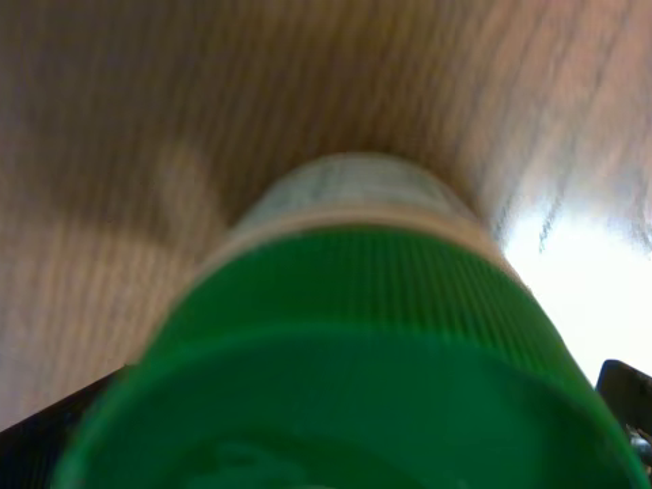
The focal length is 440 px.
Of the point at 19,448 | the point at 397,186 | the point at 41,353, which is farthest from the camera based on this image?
the point at 41,353

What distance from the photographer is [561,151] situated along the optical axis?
10.8cm

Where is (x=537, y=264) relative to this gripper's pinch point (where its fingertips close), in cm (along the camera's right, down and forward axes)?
(5.2, -2.9, 2.5)

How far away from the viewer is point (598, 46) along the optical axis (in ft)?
0.325

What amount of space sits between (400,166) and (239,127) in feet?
0.138

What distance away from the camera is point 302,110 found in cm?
11.1

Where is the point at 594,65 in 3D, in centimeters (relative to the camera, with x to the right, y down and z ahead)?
(6.5, -4.3, 10.1)

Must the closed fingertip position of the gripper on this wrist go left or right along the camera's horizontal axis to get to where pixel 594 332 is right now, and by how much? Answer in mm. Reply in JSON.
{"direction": "right", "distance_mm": 73}

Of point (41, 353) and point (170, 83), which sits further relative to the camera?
point (41, 353)

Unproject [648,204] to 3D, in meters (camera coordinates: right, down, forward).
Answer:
(0.087, -0.011, 0.111)

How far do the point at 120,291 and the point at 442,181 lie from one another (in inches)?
3.86

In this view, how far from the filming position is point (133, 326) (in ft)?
0.455

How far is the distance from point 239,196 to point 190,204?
0.045 feet

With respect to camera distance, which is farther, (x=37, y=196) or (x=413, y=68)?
(x=37, y=196)

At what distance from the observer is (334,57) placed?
10.6 centimetres

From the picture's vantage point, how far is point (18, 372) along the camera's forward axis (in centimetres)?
14.9

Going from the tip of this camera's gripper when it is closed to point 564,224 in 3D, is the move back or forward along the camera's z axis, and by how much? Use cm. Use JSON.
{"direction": "forward", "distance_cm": 2.0}

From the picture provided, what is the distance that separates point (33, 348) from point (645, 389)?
0.164 m

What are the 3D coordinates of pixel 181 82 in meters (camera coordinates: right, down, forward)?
(-0.035, -0.040, 0.112)

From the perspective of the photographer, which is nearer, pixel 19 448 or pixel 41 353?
pixel 19 448

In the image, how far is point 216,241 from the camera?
126 millimetres

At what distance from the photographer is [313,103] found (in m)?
0.111

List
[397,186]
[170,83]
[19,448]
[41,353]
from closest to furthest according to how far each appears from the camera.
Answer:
[19,448] → [397,186] → [170,83] → [41,353]

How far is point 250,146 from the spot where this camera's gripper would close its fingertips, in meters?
0.069

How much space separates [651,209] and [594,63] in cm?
4.3

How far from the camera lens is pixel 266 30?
0.347ft

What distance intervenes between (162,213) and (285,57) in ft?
0.176
